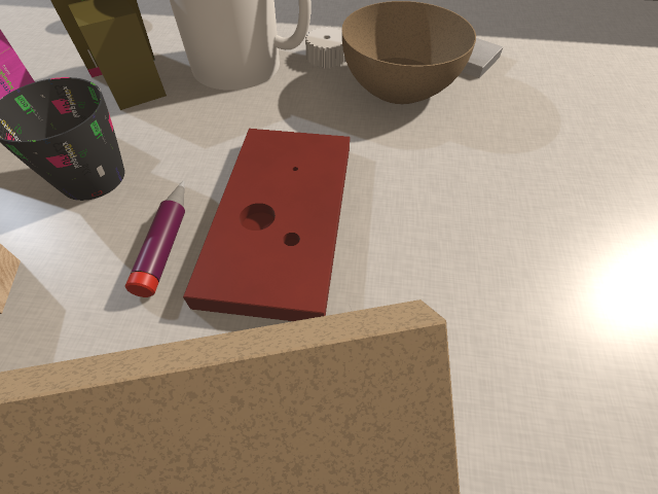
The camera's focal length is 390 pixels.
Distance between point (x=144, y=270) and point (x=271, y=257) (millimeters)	73 millimeters
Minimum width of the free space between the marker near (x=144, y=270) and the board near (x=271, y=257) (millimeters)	21 millimeters
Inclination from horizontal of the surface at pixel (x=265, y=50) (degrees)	89 degrees
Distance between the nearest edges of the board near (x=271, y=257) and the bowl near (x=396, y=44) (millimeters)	53 millimeters
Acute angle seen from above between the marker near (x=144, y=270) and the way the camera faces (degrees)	4 degrees
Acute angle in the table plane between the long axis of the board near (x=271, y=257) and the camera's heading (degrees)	7 degrees
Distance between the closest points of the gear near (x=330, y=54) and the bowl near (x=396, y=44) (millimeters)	16 millimeters
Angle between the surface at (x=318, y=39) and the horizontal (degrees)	0 degrees
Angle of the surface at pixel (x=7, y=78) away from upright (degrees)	0 degrees
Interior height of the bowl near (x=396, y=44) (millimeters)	42 millimeters
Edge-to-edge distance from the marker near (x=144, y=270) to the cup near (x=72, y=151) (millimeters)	46 millimeters
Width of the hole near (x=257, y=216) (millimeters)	23 millimeters
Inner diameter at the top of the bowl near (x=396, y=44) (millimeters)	106 millimeters
